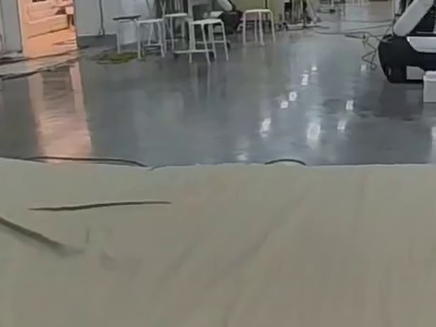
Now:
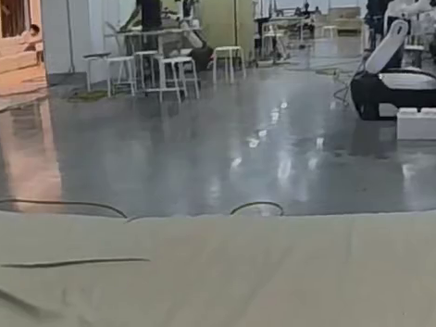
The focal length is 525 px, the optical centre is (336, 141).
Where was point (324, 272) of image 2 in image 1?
[336, 216]
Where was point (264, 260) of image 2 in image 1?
[280, 204]
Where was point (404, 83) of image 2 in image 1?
[431, 47]
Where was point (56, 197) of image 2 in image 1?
[86, 155]
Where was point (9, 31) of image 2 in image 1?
out of view
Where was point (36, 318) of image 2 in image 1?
[61, 254]
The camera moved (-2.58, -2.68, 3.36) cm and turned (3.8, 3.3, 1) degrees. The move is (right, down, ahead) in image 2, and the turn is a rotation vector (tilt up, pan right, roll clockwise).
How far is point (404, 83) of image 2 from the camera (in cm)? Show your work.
Same point in image 1: (431, 47)
Lens distortion: small
With the camera's turn undone = (431, 47) rotated by (-3.8, -3.3, -1) degrees = (398, 82)
Parallax in x = 398 - 404 = -6 px, too small to triangulate
Estimated depth ≈ 393.8 cm
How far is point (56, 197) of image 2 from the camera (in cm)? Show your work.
Same point in image 1: (86, 155)
Lens distortion: too large to triangulate
Estimated depth ≈ 267.0 cm
